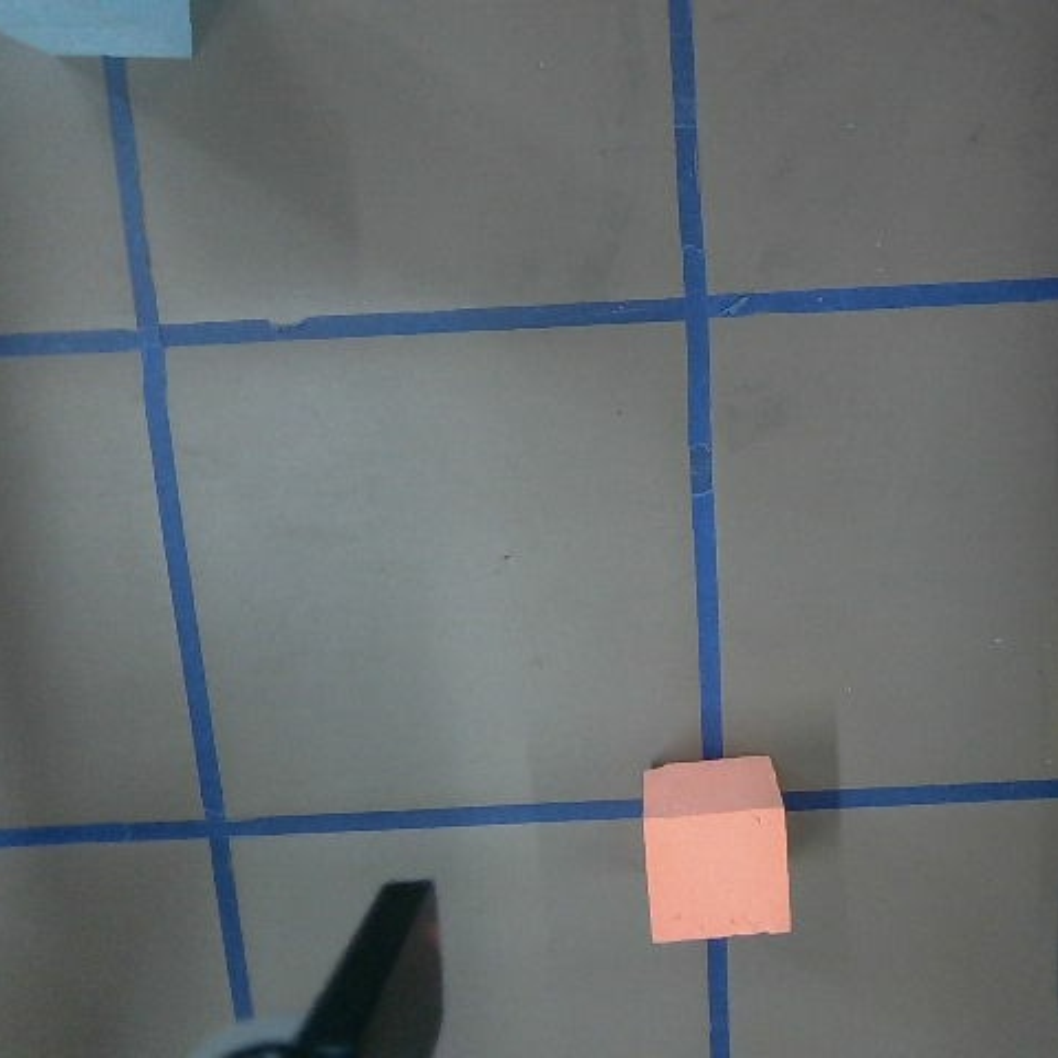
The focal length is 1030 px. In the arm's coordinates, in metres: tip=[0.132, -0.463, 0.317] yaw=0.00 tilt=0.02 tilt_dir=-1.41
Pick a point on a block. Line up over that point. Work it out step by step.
Block: at (715, 816)
Going straight down, the gripper lands at: (693, 566)
Error right in the picture ≈ 0.005 m
Error up in the picture ≈ -0.099 m
Picture right, in the arm's axes = (cos(yaw), sin(yaw)) = (cos(0.00), sin(0.00)) = (1.000, 0.000)
Picture up, in the arm's axes = (-sin(yaw), cos(yaw)) = (0.000, 1.000)
Move = error right × picture right + error up × picture up = 0.005 × (1.000, 0.000) + (-0.099) × (0.000, 1.000) = (0.005, -0.099) m
Goal = tip + move = (0.132, -0.463) + (0.005, -0.099) = (0.137, -0.562) m
Length of the move = √(0.005² + (-0.099)²) = 0.099 m
Lined up before the move (within 0.02 m)? 0.099 ≥ 0.02, so no
